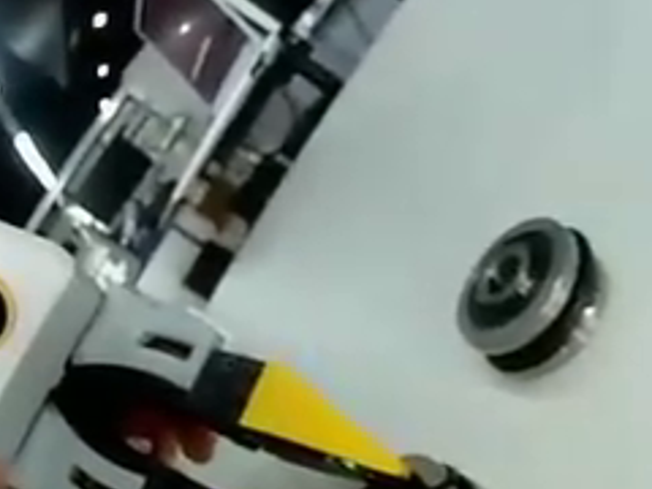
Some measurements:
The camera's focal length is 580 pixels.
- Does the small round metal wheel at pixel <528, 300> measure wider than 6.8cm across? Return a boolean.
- false
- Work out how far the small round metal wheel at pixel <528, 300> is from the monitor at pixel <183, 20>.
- Approximately 81.9cm.
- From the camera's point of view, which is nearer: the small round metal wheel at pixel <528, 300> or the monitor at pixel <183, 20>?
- The small round metal wheel is nearer.
